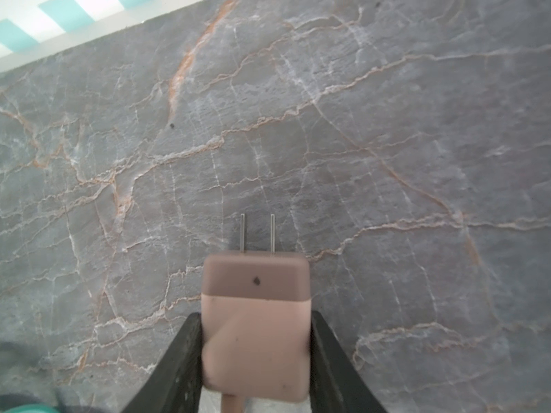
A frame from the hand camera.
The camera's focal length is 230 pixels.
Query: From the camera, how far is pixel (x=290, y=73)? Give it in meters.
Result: I'd estimate 0.121 meters.
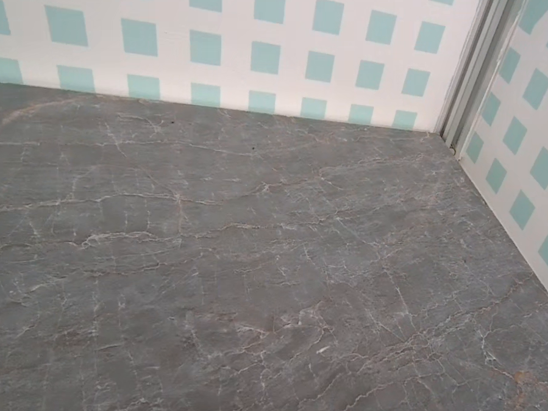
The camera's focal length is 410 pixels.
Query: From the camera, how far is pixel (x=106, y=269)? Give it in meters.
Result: I'd estimate 0.271 meters.
